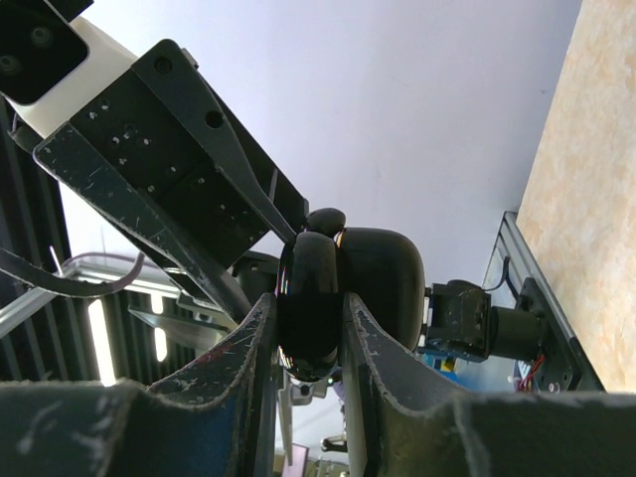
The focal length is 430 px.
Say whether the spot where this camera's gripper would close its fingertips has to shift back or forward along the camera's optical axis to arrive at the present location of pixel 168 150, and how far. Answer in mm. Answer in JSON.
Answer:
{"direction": "forward", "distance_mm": 57}

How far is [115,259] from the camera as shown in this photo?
1.010m

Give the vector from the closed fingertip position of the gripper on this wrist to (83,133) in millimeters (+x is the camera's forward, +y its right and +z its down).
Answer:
(44, -103, -68)

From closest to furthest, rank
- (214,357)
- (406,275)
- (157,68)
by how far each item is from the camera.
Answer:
(214,357), (406,275), (157,68)

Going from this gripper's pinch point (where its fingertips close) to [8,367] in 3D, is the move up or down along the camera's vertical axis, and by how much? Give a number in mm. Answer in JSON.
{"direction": "down", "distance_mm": 664}

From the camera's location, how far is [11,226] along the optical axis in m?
2.198

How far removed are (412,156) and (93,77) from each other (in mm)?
632

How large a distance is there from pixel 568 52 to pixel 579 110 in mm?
121

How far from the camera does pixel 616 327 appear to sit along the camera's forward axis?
0.383m

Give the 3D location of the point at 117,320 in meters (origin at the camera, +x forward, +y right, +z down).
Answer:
(3.257, -1.514, 0.621)

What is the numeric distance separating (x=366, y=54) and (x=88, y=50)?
579mm

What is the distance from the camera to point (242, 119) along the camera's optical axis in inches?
31.03

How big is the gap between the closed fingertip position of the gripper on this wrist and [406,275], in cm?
3.5

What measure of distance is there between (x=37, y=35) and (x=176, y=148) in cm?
7.1

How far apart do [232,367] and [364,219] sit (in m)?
0.757

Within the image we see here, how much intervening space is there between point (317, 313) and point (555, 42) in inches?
27.79

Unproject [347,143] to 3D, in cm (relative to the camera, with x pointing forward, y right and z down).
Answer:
(77.3, 5.3, -17.0)

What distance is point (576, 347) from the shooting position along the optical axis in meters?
0.446

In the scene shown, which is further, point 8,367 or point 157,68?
point 8,367

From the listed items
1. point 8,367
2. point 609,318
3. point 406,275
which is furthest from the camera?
point 8,367

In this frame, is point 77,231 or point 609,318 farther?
point 77,231

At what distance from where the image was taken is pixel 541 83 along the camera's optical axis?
675 millimetres

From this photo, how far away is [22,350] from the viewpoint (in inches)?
93.16

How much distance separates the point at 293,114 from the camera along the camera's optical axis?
767mm

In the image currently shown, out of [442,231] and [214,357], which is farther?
[442,231]

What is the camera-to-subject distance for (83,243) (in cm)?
101.3

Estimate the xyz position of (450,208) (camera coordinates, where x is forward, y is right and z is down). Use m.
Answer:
(0.793, 0.246, -0.056)
